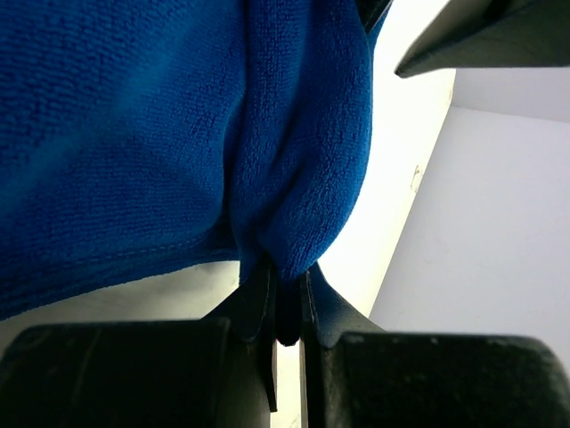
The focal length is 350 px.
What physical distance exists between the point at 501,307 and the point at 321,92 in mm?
648

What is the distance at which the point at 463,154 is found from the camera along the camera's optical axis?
2.492ft

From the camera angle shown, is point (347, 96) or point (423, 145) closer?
point (347, 96)

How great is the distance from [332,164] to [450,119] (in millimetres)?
792

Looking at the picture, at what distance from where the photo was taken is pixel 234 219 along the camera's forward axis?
0.468 feet

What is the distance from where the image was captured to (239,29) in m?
0.123

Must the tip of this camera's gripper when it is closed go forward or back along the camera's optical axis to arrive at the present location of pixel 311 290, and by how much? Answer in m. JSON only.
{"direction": "back", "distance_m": 0.048}

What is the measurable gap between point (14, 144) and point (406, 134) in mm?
445

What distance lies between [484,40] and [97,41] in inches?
3.76

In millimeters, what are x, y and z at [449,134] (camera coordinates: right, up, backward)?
(356, 193, -789)

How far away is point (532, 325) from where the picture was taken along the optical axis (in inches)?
23.58

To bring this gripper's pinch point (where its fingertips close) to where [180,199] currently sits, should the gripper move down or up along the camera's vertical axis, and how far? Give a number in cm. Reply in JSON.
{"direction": "up", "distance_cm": 2.5}

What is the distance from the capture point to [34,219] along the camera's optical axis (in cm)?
8.2

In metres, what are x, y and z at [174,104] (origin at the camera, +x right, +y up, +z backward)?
(-0.036, 0.035, -0.108)

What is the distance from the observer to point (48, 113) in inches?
2.90

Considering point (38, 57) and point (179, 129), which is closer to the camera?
point (38, 57)

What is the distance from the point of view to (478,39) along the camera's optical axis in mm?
92

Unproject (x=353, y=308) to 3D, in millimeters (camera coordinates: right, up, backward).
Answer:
(15, -22, -88)

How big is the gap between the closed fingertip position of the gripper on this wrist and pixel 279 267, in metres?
0.027

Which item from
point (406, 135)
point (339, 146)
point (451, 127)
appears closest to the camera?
point (339, 146)

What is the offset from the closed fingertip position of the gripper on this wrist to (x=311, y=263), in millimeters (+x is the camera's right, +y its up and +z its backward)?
(8, 2, 25)

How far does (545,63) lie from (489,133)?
0.789 m

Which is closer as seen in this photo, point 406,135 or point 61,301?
point 61,301

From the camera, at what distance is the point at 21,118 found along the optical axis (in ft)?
0.229

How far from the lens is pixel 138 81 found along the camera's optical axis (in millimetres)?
92

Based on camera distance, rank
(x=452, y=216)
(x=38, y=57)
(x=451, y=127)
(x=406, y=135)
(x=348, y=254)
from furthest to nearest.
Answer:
1. (x=451, y=127)
2. (x=452, y=216)
3. (x=406, y=135)
4. (x=348, y=254)
5. (x=38, y=57)

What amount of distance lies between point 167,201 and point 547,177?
2.623 feet
